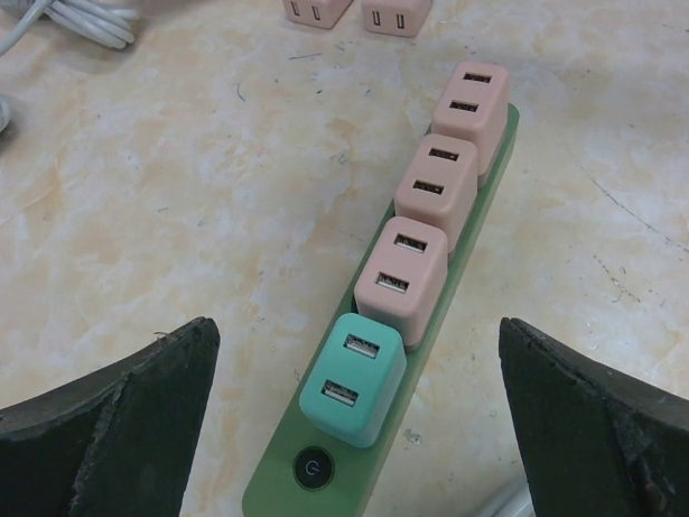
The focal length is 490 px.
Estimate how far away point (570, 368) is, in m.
0.103
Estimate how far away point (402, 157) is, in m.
0.301
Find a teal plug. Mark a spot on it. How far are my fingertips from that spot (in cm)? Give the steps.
Where the fingertips would meet: pixel (356, 332), depth ≈ 14.9 cm
Teal plug: pixel (353, 381), depth ≈ 16.6 cm
Ahead = object depth - fingertip depth = 16.6 - 14.9 = 1.7 cm
Right of the fingertips ≈ -0.1 cm
Down from the fingertips ≈ 1.9 cm
Straight-line distance = √(ahead² + right² + down²) = √(1.7² + (-0.1)² + 1.9²) = 2.6 cm
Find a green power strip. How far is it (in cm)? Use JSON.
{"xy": [290, 510], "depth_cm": 19.3}
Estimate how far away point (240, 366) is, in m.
0.256
